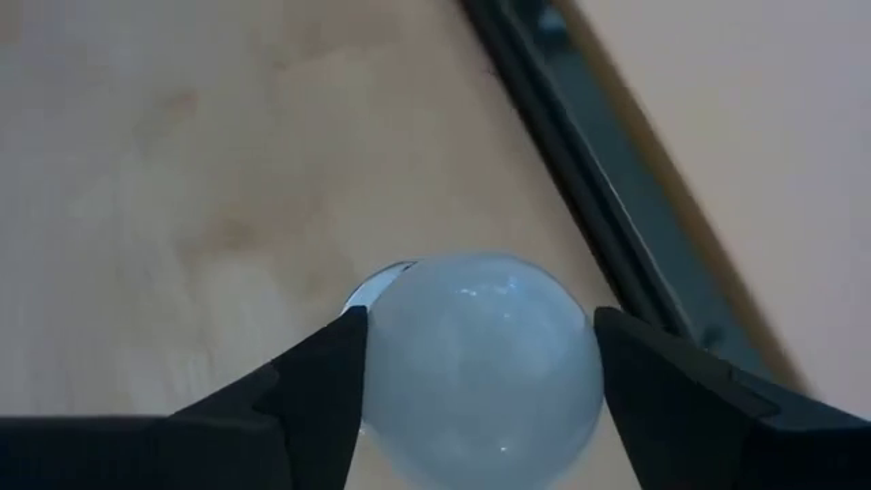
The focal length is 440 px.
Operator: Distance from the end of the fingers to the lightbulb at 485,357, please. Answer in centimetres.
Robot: The lightbulb at 485,357 sits 1.3 centimetres from the gripper's fingertips.
